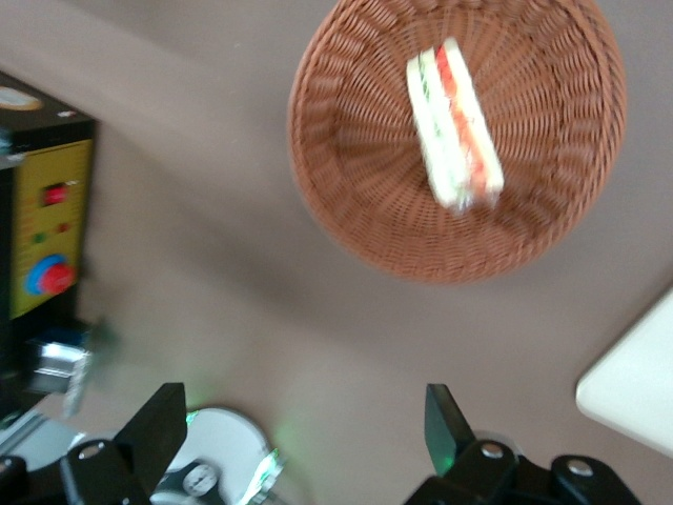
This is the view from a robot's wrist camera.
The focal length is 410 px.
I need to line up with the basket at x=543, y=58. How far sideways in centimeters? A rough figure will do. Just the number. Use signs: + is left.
-20
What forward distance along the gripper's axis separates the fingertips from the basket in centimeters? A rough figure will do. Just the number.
23
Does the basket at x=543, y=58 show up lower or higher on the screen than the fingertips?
higher
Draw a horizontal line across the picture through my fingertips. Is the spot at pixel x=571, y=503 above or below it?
below
